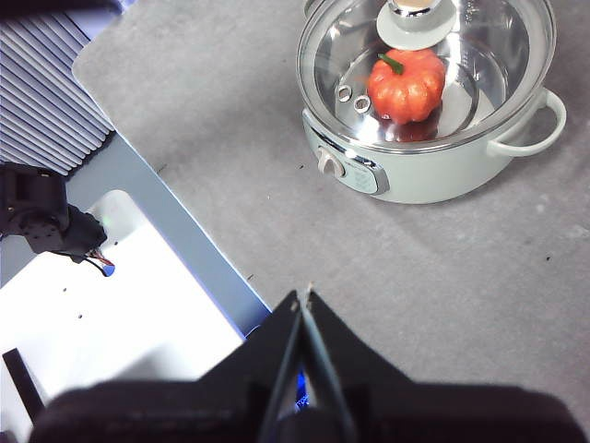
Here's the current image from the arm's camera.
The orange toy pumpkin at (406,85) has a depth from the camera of 426 mm.
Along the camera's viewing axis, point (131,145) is 635 mm out.
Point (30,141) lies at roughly 1413 mm from the camera.
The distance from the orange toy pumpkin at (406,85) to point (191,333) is 371 mm.
